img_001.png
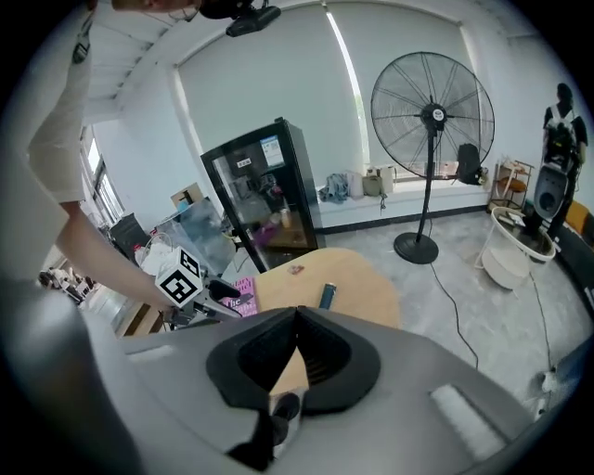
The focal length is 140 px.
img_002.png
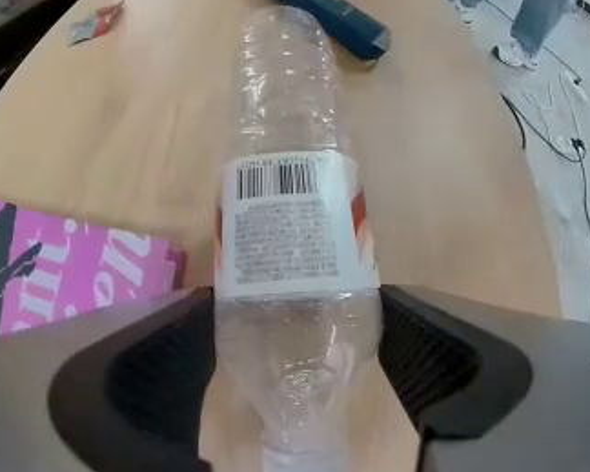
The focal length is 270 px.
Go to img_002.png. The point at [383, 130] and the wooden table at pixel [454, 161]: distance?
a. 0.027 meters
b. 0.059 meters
b
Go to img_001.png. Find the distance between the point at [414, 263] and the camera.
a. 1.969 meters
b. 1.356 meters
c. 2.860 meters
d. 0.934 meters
d
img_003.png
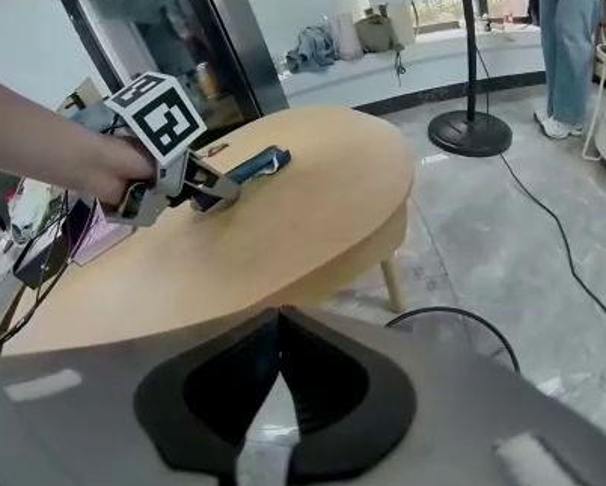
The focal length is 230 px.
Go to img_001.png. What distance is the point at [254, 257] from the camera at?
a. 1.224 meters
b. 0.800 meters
b
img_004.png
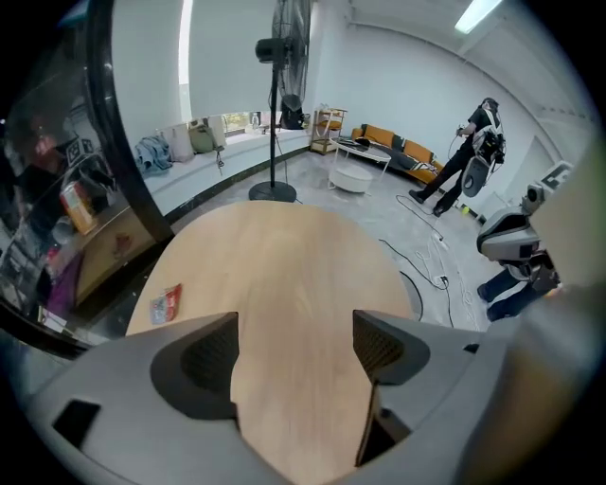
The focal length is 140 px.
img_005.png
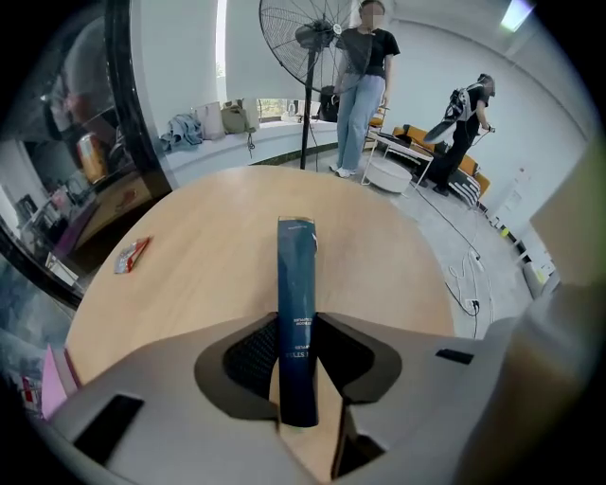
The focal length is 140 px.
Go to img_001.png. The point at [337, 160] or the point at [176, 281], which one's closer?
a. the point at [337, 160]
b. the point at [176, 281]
b
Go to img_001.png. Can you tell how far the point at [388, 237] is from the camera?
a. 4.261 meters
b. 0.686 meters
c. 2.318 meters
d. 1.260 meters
d
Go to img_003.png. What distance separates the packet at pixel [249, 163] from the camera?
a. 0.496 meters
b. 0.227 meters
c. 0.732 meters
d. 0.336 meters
d
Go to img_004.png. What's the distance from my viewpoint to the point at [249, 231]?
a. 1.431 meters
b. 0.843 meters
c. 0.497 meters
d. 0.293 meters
d
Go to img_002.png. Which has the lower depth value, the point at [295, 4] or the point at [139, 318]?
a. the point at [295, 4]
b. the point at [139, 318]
b
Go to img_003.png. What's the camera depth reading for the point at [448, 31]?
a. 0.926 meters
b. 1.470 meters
a
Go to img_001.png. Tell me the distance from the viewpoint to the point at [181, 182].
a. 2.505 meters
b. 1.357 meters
b
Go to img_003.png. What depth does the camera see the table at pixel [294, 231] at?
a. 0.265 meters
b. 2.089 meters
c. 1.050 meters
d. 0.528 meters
a
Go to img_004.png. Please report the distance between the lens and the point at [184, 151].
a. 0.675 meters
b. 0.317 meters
a
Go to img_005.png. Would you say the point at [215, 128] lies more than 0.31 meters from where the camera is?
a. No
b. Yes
b
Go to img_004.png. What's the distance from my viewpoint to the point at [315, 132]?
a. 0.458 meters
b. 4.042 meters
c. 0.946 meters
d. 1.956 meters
d
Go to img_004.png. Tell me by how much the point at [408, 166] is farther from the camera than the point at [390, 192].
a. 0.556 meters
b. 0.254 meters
b
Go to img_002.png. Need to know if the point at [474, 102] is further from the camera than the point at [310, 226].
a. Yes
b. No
a
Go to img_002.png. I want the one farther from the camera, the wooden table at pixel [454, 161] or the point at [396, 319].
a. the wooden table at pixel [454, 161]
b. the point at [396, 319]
a
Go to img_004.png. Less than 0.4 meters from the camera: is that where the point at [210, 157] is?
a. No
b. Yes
a
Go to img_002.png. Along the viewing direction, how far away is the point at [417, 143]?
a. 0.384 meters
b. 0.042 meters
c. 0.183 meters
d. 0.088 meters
c
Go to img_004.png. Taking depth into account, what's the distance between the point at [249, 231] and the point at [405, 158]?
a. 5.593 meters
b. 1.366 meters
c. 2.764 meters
c
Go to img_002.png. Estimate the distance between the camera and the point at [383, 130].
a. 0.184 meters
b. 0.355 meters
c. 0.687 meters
a
